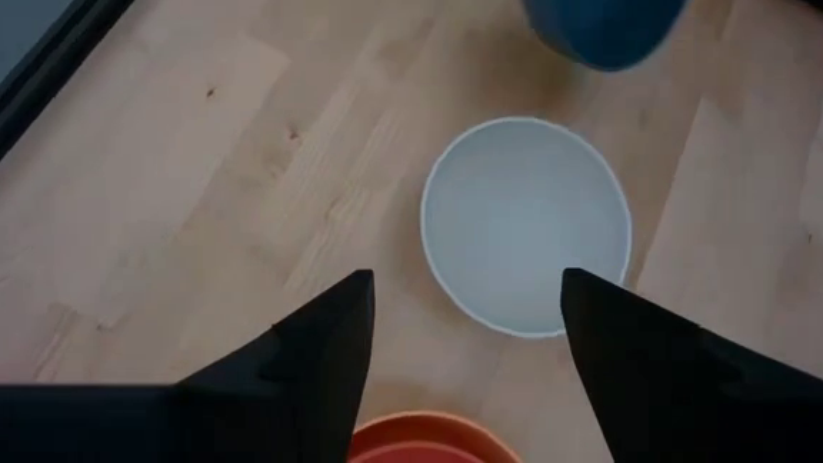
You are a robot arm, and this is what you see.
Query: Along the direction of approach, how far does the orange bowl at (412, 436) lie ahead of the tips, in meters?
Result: 0.160 m
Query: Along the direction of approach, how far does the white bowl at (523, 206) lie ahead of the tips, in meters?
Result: 0.276 m
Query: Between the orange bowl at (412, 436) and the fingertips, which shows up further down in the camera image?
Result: The orange bowl at (412, 436)
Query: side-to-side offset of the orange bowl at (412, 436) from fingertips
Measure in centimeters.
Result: Left: 2.0 cm
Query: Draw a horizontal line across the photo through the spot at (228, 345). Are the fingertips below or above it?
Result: Above
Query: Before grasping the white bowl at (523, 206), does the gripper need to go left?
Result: Nope
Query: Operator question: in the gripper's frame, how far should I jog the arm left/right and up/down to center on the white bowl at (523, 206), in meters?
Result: Right: 0.073 m, down: 0.076 m
